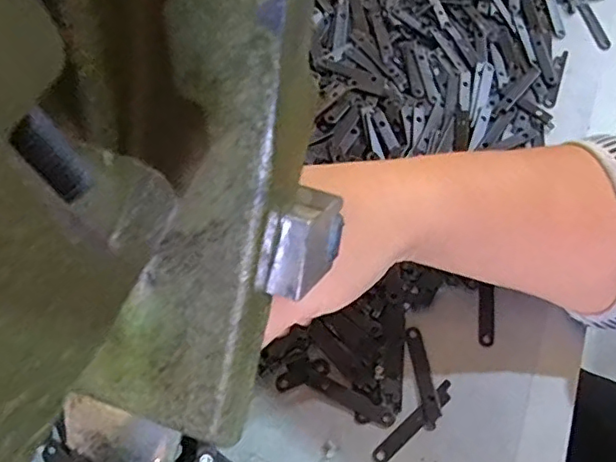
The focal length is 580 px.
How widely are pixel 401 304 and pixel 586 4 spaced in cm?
29.4

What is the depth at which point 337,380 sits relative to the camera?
0.317 meters

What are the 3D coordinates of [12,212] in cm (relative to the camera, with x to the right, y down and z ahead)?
(-3.2, -0.2, 6.8)

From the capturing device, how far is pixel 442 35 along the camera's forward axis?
0.416m

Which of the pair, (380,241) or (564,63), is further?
(564,63)

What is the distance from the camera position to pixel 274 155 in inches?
4.51

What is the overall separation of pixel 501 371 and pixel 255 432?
0.438 ft

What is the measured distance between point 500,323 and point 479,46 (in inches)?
8.29

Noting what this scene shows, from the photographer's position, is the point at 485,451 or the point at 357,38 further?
the point at 357,38

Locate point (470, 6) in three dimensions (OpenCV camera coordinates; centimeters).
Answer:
(12.5, -17.3, 42.9)

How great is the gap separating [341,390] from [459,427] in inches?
2.54

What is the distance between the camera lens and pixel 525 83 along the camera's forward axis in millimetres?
393

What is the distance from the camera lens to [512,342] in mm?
314

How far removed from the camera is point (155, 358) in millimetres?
146

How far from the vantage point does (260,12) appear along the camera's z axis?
0.336ft

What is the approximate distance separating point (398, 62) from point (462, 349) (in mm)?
210

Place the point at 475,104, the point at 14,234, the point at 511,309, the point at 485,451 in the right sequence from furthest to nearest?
the point at 475,104
the point at 511,309
the point at 485,451
the point at 14,234

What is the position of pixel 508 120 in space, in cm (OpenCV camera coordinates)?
(13.7, -7.5, 37.9)

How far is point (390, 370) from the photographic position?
0.313 metres

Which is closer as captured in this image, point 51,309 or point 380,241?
point 51,309

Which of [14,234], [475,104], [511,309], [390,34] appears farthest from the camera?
[390,34]

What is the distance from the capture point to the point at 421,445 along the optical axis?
0.974ft

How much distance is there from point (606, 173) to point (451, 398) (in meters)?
0.140
